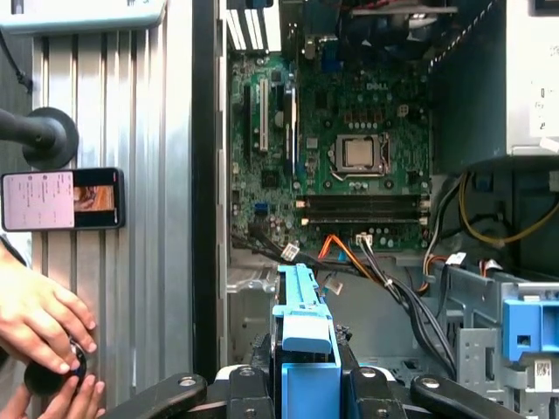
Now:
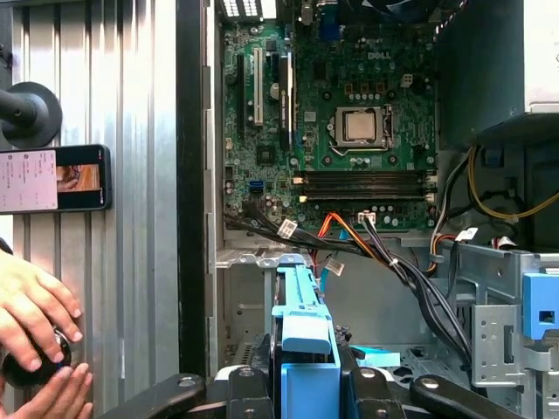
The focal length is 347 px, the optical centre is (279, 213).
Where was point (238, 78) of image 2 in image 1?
[245, 107]
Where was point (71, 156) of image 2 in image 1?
[87, 178]
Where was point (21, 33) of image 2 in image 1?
[41, 61]
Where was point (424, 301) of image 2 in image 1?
[416, 319]
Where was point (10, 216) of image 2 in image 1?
[29, 233]
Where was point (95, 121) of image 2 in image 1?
[110, 145]
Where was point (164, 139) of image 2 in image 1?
[175, 163]
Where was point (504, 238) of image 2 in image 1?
[491, 261]
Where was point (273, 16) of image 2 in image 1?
[278, 48]
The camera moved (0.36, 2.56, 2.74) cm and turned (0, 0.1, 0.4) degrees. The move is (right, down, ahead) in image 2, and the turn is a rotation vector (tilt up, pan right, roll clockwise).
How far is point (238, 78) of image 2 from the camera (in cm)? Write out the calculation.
In image 1: (245, 107)
Lens distortion: small
Corrected for the turn = (245, 107) rotated by (0, -0.1, -0.4) degrees = (244, 107)
Parallax in y = 107 − 78 = 29 px
Pixels from centre = 107 − 213 = -106 px
Depth = (focal length × move down − pixels from centre × move ahead) ÷ parallax = (347 × 2.56 − (-106) × 2.74) ÷ 29 = (888.32 − (-290.44)) ÷ 29 = 1178.76 ÷ 29 = 40.6 cm
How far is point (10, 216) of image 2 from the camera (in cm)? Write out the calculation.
In image 1: (29, 233)
Lens distortion: small
Corrected for the turn = (29, 233) rotated by (0, -0.1, -0.4) degrees = (28, 235)
Parallax in y = 235 − 216 = 19 px
Pixels from centre = 235 − 213 = 22 px
Depth = (focal length × move down − pixels from centre × move ahead) ÷ parallax = (347 × 2.56 − 22 × 2.74) ÷ 19 = (888.32 − 60.28) ÷ 19 = 828.04 ÷ 19 = 43.6 cm
